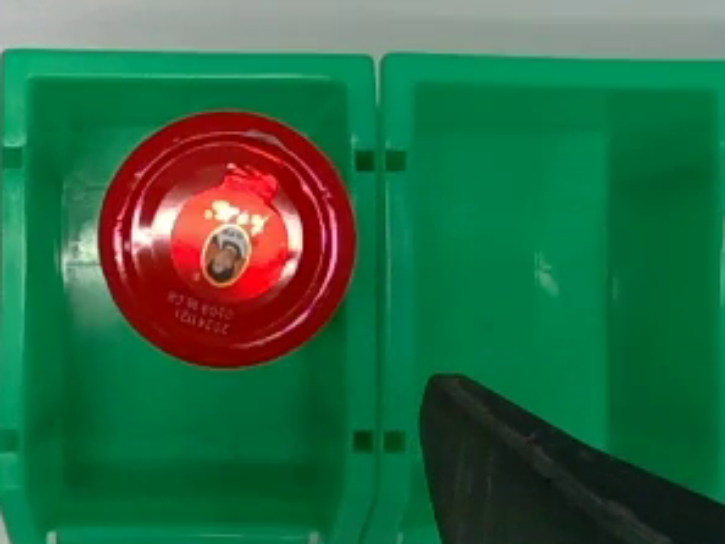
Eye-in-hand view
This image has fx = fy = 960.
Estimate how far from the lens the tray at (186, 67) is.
294 millimeters.
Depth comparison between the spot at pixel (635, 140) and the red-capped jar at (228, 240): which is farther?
I'd go with the spot at pixel (635, 140).
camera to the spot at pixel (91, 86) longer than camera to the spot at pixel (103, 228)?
Yes.
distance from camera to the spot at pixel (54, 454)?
338 millimeters from the camera.
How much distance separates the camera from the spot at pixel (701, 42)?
Roughly 417 millimeters from the viewpoint.
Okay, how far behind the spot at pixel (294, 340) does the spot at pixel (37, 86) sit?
The gap is 42 millimeters.
